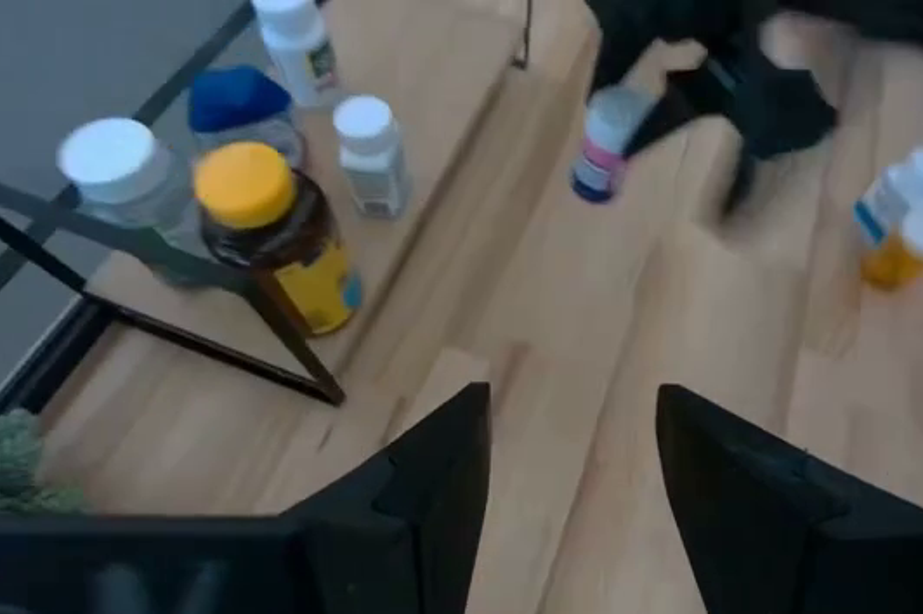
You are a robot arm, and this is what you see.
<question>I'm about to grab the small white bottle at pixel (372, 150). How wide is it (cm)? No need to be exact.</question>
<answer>5 cm</answer>
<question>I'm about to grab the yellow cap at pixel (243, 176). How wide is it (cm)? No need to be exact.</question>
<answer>5 cm</answer>
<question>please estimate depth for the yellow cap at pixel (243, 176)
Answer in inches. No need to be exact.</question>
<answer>11 in</answer>
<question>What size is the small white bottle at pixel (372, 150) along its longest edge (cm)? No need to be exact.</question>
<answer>9 cm</answer>
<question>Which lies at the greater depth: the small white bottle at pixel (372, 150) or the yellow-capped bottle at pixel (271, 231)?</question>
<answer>the small white bottle</answer>
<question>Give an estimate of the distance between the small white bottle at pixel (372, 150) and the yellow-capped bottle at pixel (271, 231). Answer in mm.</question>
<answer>111 mm</answer>
